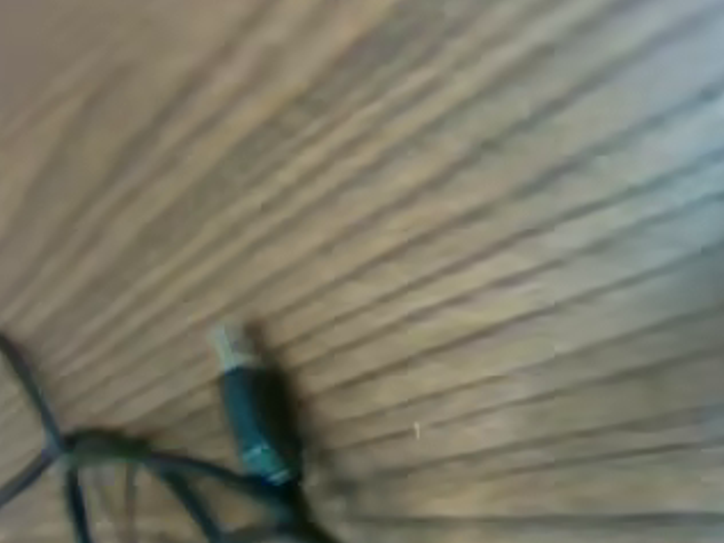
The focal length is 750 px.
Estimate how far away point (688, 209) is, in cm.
11.7
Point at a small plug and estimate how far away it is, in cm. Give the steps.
Pixel: (253, 381)
Edges: (239, 328), (278, 486)
Apparent size = sqrt((278 - 239)^2 + (486 - 328)^2) = 163 px
Physical size: about 4.0 cm
Distance = focal length * physical size / apparent size = 750 * 4.0 / 163 = 18.4 cm
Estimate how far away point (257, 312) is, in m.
0.179
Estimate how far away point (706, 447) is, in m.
0.124
